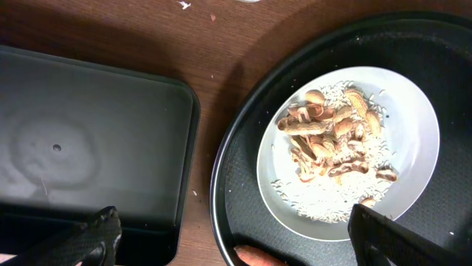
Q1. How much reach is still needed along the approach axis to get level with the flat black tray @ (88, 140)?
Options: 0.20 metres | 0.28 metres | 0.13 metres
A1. 0.13 metres

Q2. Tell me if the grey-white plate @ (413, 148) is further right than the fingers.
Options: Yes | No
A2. Yes

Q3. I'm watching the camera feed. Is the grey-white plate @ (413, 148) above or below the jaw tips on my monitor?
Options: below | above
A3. above

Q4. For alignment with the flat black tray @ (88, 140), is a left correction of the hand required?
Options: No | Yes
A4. Yes

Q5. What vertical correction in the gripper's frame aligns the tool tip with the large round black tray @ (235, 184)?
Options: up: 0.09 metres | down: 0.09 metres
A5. down: 0.09 metres

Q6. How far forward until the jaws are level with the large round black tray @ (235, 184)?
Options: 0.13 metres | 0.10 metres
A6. 0.13 metres

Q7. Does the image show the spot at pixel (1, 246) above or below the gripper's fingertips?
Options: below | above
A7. below

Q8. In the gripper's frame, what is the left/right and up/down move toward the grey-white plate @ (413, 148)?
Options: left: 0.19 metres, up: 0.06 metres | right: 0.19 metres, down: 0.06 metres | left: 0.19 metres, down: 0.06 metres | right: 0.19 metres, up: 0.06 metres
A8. right: 0.19 metres, down: 0.06 metres

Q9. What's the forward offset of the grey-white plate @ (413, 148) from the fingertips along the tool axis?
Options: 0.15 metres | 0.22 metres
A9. 0.15 metres

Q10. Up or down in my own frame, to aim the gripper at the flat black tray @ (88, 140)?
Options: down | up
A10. down

